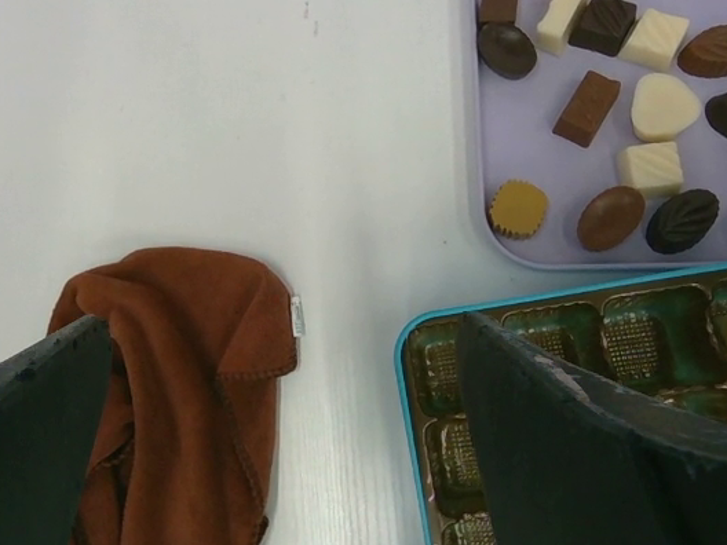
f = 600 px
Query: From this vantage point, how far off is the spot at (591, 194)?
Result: 330 millimeters
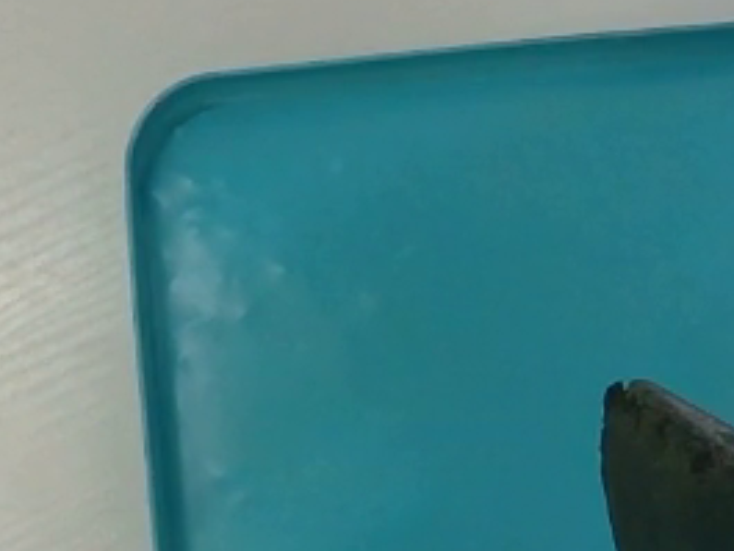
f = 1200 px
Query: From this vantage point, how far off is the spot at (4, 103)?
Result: 285 millimeters
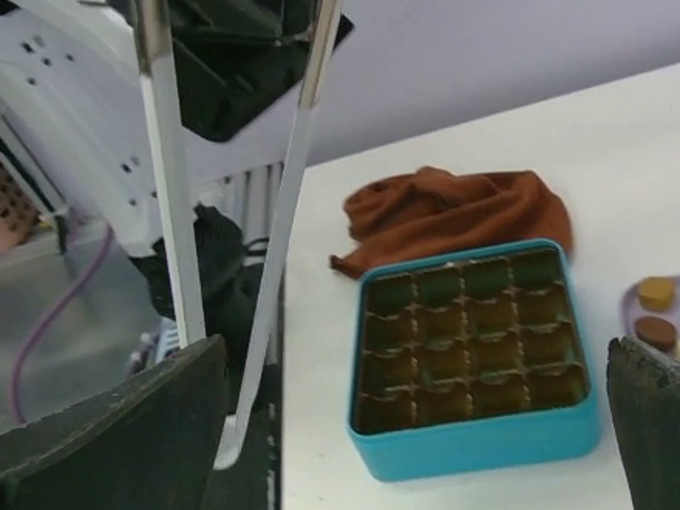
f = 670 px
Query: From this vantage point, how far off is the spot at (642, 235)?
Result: 610 millimeters
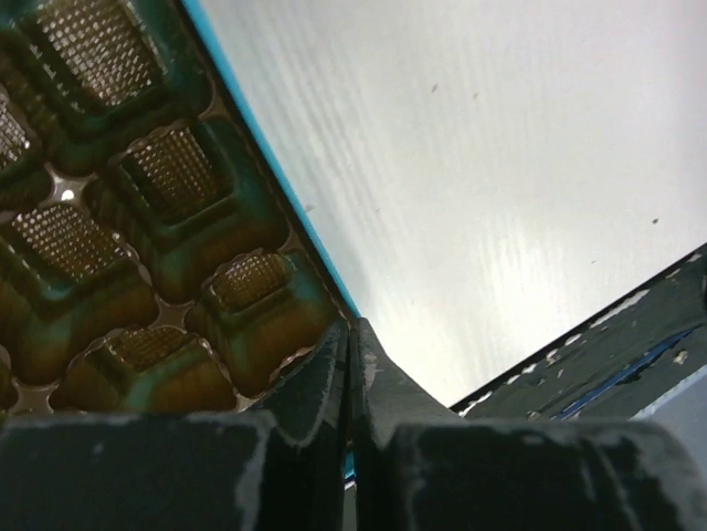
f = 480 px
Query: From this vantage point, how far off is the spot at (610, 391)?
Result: 326 millimeters
